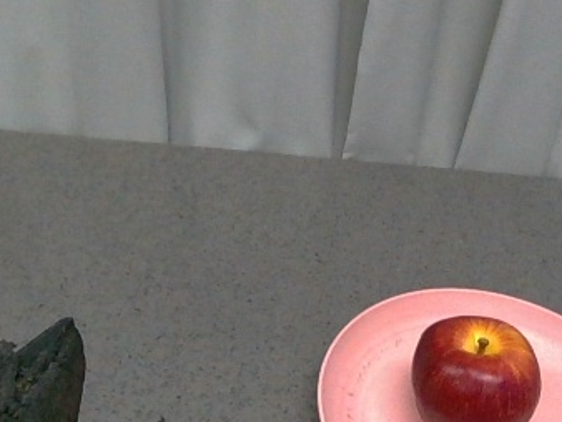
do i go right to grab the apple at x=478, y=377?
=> Yes
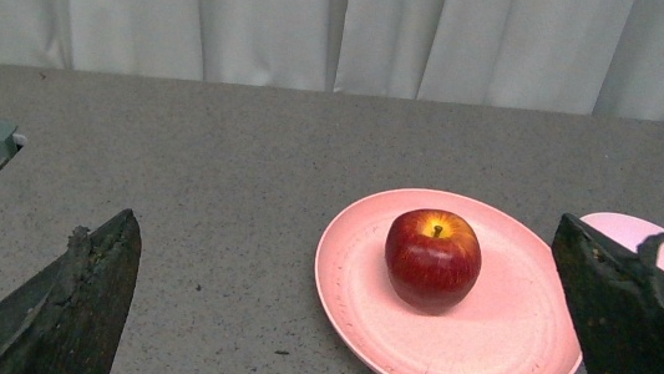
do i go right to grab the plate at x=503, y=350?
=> Yes
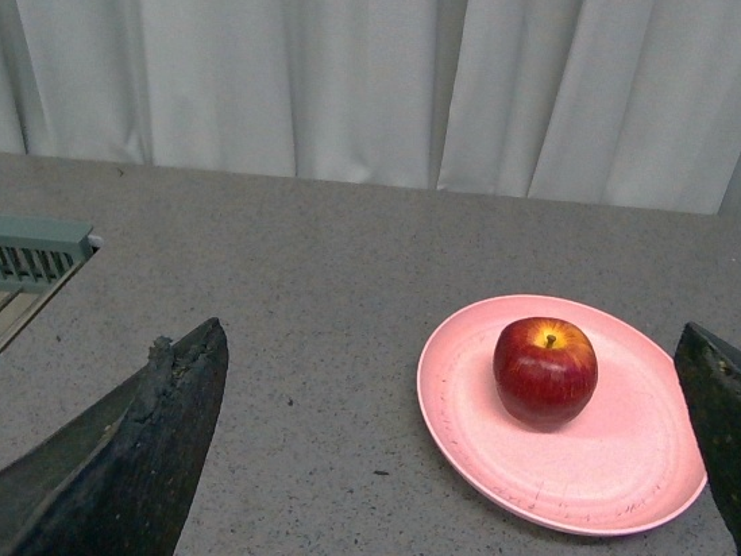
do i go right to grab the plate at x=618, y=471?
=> Yes
